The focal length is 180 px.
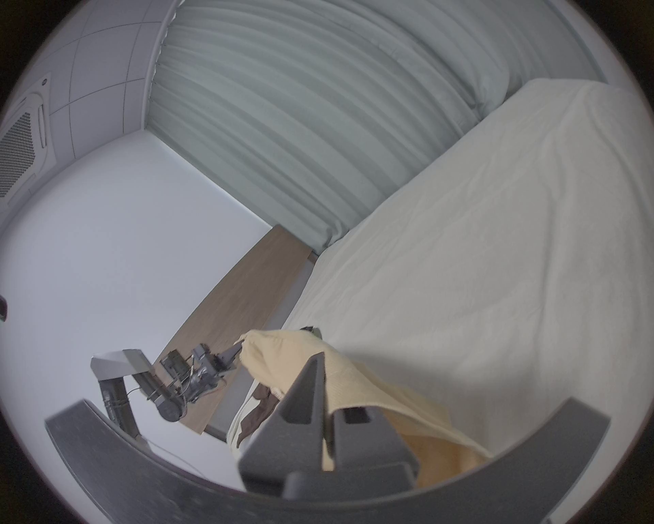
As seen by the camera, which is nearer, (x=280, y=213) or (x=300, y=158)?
(x=300, y=158)

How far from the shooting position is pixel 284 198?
1301mm

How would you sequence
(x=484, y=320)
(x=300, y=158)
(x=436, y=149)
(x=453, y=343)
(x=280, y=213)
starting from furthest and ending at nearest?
(x=280, y=213), (x=300, y=158), (x=436, y=149), (x=453, y=343), (x=484, y=320)

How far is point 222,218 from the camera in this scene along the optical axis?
1298 mm

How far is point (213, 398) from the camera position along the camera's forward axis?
0.661 m

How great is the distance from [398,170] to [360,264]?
2.221 feet

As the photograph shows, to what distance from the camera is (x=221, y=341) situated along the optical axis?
84.8cm

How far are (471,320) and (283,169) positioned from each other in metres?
1.312

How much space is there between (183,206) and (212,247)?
1.500ft

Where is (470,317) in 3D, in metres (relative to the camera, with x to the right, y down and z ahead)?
(0.228, 0.087, 0.224)

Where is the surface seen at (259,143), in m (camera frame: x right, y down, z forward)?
(-0.485, -0.850, 1.071)

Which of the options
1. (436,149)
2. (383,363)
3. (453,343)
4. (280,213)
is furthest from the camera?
(280,213)

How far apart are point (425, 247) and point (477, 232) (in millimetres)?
148

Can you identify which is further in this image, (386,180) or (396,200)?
(386,180)

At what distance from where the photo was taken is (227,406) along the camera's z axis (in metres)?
0.679

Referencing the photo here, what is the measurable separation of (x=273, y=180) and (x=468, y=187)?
4.054ft

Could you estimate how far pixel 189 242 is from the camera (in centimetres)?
106.6

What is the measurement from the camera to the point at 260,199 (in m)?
1.348

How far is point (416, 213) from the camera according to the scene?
61.2cm

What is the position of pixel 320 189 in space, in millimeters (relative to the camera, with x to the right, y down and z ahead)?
(-46, -522, 1211)

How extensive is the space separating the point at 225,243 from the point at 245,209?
0.410 meters

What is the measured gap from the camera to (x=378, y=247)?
0.702 m

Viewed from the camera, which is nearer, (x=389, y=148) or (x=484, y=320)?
(x=484, y=320)
